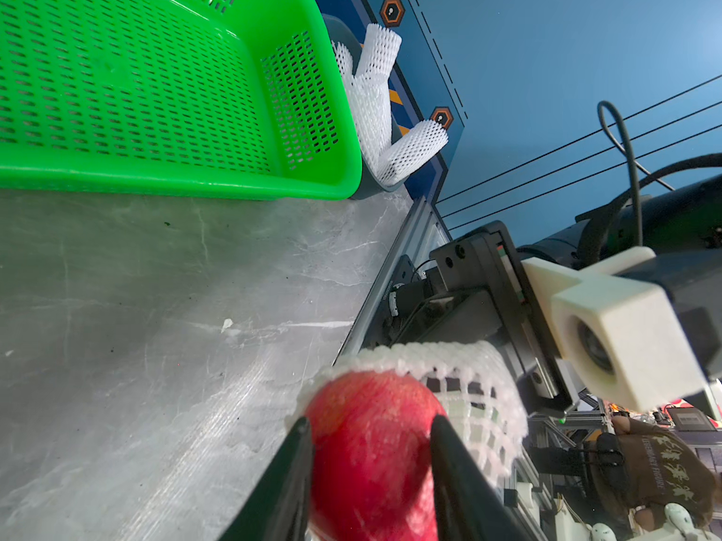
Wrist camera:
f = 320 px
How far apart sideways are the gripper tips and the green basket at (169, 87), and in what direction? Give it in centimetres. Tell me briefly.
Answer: Maybe 18.7 centimeters left.
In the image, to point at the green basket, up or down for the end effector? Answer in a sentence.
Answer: Shift up, then it points at the green basket.
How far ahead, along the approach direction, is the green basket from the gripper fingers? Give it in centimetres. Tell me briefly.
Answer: Estimated 26.1 centimeters.
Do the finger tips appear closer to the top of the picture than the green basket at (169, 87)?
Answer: No.
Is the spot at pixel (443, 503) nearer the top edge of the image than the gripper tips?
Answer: No.
